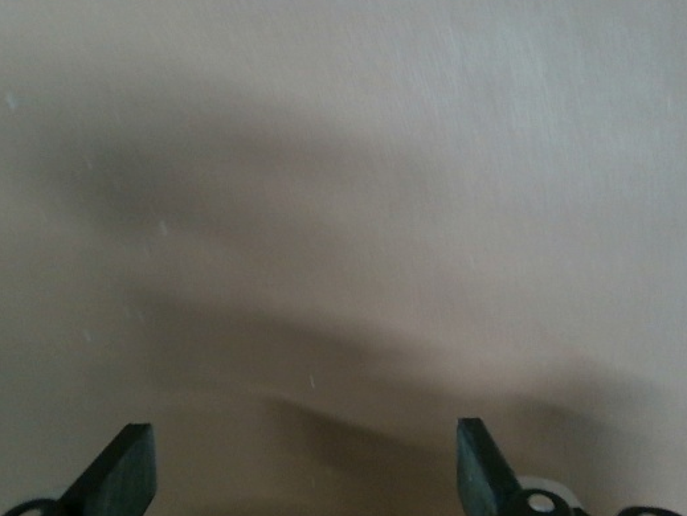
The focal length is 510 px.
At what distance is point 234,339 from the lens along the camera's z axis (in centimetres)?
19.0

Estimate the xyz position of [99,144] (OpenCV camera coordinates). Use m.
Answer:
(-0.082, -0.038, 0.169)

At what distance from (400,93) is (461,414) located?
121 millimetres

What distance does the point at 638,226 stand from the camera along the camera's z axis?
176mm

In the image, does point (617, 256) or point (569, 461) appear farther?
point (569, 461)

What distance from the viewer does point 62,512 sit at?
0.107 meters

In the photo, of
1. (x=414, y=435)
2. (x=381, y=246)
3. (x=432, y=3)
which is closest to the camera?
(x=432, y=3)

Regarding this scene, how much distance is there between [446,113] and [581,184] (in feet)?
0.172

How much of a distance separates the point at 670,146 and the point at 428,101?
0.270 ft

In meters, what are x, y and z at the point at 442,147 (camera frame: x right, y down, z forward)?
(0.033, -0.037, 0.169)

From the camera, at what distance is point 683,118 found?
0.544ft

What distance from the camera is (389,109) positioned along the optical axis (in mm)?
165

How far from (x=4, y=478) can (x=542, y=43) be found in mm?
260

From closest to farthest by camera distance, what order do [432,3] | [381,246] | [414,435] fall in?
[432,3] < [381,246] < [414,435]

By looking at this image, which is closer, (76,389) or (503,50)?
(503,50)

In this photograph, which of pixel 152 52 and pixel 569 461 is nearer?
pixel 152 52

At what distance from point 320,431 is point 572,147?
5.44 inches

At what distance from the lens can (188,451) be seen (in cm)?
20.4

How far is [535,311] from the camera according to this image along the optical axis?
0.186m

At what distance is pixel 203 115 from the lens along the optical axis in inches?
6.55

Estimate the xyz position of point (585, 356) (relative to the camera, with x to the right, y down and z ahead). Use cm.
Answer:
(9.0, 3.6, 19.1)

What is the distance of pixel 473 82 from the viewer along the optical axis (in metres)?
0.163
